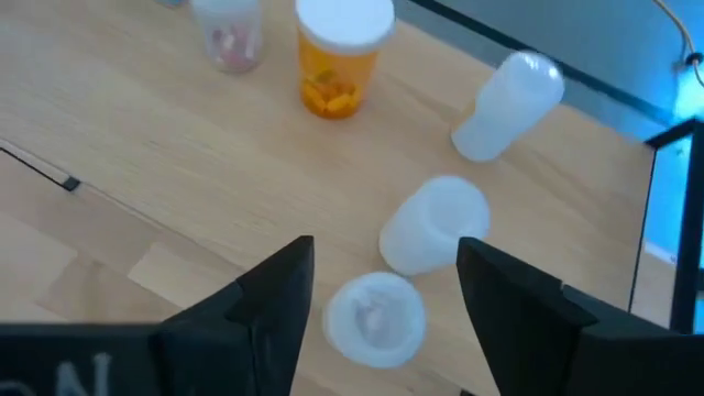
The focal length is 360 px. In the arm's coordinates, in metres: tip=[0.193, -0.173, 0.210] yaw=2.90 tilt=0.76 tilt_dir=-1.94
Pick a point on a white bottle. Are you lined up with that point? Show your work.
White bottle: at (374, 320)
Spot straight below the gripper: (375, 268)
Offset right in the picture ~ 0.000 m
Offset up in the picture ~ -0.017 m
Picture right, in the arm's axes = (cos(yaw), sin(yaw)) = (cos(2.90), sin(2.90)) = (-0.971, 0.239)
Picture up, in the arm's axes = (-sin(yaw), cos(yaw)) = (-0.239, -0.971)
Move = offset right * picture right + offset up * picture up = 0.000 * (-0.971, 0.239) + (-0.017) * (-0.239, -0.971) = (0.004, 0.017) m
Target = tip + move = (0.193, -0.173) + (0.004, 0.017) = (0.197, -0.156) m
Distance to move = sqrt(0.004**2 + 0.017**2) = 0.017 m
Lined up (within 0.02 m)? 0.017 < 0.02, so yes
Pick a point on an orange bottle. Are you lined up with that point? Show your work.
Orange bottle: at (342, 55)
Spot straight below the gripper: (375, 268)
Offset right in the picture ~ -0.012 m
Offset up in the picture ~ 0.096 m
Picture right, in the arm's axes = (cos(yaw), sin(yaw)) = (cos(2.90), sin(2.90)) = (-0.971, 0.239)
Picture up, in the arm's axes = (-sin(yaw), cos(yaw)) = (-0.239, -0.971)
Move = offset right * picture right + offset up * picture up = -0.012 * (-0.971, 0.239) + 0.096 * (-0.239, -0.971) = (-0.011, -0.096) m
Target = tip + move = (0.193, -0.173) + (-0.011, -0.096) = (0.182, -0.269) m
Distance to move = sqrt((-0.011)**2 + (-0.096)**2) = 0.097 m
Lined up (within 0.02 m)? 0.097 >= 0.02, so no
